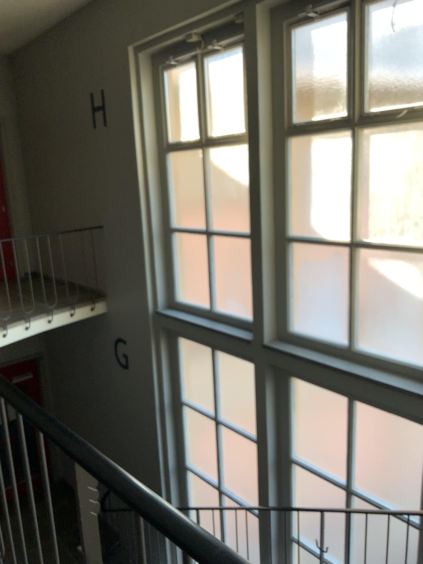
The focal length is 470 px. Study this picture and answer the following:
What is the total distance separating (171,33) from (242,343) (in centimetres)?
292

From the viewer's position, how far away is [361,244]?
3441mm

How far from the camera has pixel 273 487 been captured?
4.45 meters

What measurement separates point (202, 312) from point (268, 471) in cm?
164

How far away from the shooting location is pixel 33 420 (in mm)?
1226

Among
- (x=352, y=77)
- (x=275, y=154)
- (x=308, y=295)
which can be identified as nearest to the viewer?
(x=352, y=77)

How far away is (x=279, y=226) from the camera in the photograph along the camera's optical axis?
3.97 metres

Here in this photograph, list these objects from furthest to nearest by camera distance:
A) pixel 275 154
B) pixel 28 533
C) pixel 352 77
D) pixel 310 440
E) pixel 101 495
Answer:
pixel 310 440 → pixel 275 154 → pixel 352 77 → pixel 28 533 → pixel 101 495

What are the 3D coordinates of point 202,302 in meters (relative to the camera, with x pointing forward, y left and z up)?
(4.86, 0.10, -0.22)

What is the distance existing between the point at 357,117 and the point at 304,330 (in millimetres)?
1813

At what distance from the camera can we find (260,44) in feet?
12.0

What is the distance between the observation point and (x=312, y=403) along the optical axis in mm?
4441

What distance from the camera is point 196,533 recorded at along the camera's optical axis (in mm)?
757

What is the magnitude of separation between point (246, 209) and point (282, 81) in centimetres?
107

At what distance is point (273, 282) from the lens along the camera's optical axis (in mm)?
4066

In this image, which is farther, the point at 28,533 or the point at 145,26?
the point at 145,26

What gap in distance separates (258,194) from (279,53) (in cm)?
108

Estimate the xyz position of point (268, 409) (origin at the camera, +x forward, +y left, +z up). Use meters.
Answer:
(4.38, -0.52, -1.19)

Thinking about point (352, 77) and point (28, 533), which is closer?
point (28, 533)

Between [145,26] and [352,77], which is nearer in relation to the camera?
[352,77]

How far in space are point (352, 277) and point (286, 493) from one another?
221 centimetres

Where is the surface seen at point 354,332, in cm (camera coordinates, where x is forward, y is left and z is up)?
(366, -110, -40)

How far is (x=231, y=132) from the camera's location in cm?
435
